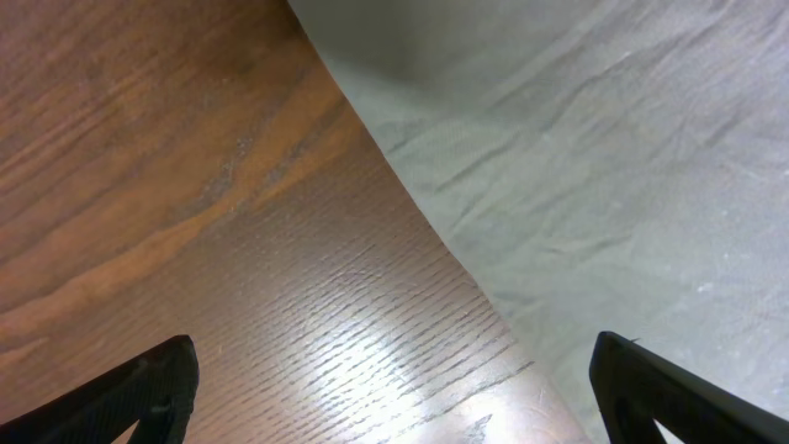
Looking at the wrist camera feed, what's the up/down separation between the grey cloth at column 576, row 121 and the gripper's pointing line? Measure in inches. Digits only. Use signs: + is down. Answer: -1.4
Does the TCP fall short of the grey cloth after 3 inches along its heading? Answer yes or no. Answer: yes
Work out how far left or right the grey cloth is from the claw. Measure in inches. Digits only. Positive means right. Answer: +3.5
